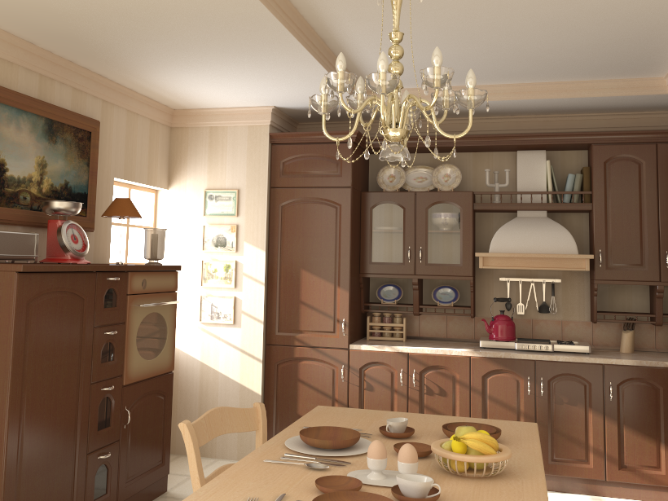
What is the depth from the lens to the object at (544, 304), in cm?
517.3
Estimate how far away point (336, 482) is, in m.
1.92
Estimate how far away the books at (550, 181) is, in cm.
514.8
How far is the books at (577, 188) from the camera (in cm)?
508.6
